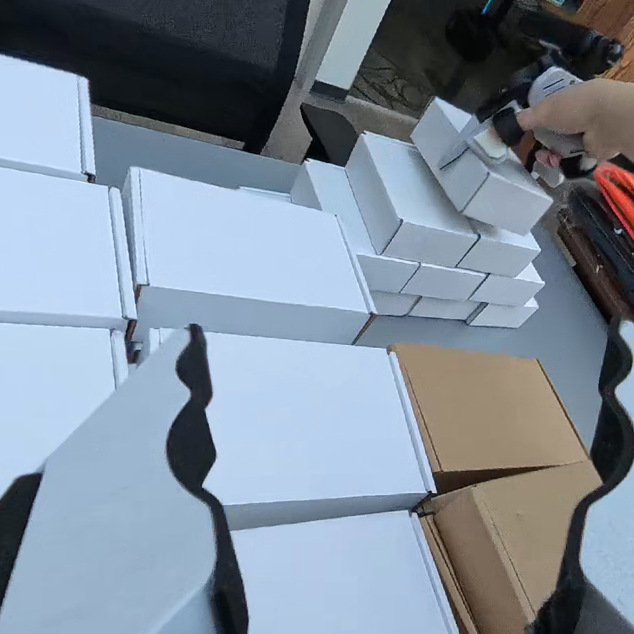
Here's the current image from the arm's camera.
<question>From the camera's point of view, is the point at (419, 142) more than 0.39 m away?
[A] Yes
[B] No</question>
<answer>A</answer>
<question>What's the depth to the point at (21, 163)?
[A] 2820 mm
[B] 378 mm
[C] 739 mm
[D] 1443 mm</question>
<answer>B</answer>
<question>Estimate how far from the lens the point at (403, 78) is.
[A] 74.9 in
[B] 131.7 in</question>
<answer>B</answer>
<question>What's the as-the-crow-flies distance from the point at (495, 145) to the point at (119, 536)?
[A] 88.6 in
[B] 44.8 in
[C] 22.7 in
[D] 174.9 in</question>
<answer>C</answer>
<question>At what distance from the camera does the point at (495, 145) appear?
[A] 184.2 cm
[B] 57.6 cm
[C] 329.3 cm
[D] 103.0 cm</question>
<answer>B</answer>
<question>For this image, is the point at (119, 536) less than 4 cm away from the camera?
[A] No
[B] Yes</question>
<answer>A</answer>
